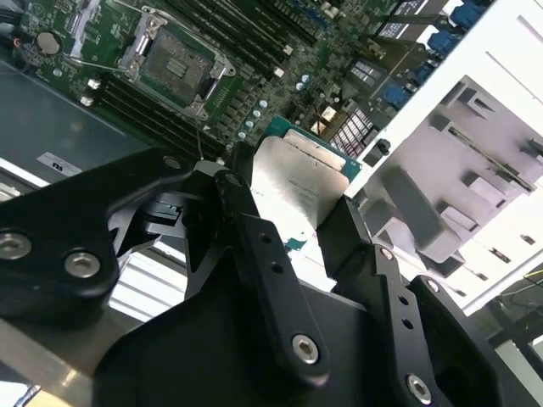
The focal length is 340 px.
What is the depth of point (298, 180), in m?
0.147
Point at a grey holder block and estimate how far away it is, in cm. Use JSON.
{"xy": [436, 241], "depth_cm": 28.4}
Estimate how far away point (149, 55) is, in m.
0.331
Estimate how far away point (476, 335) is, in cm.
9.6
